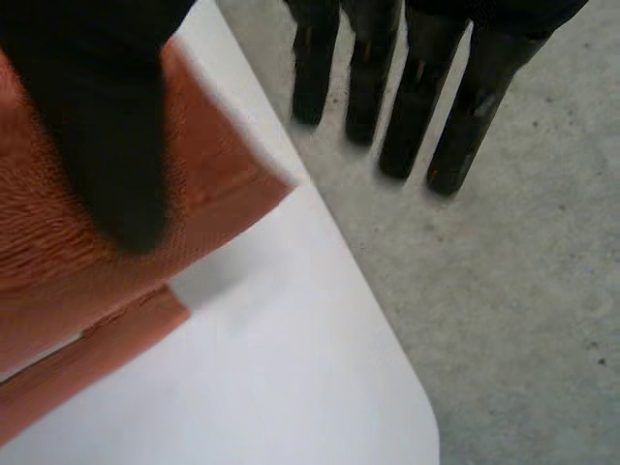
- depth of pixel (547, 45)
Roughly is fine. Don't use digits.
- Forty-one centimetres
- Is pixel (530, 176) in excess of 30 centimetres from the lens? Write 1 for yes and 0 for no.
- 1
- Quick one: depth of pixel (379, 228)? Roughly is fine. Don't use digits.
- Fifty centimetres
